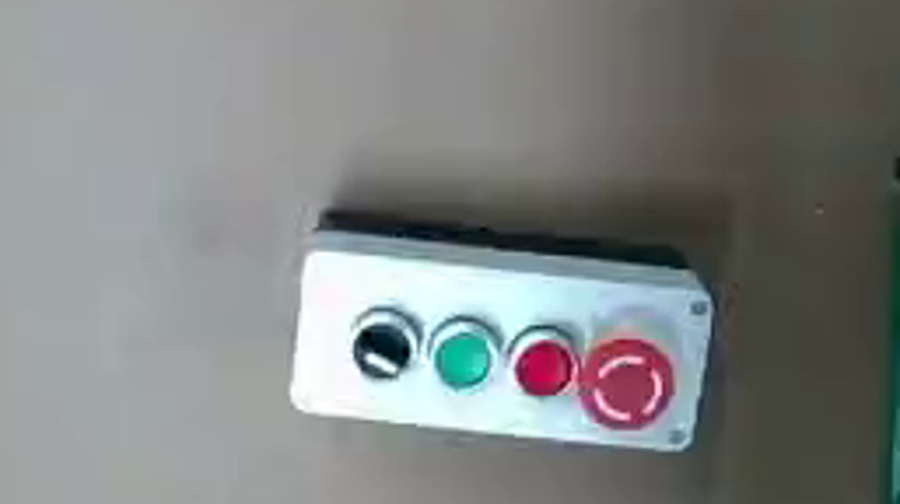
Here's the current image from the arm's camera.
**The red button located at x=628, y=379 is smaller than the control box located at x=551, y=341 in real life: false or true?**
true

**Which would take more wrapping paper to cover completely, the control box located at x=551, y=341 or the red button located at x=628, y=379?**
the control box

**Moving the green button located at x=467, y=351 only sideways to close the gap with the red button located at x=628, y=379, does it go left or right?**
right

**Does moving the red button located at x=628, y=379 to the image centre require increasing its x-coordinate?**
no

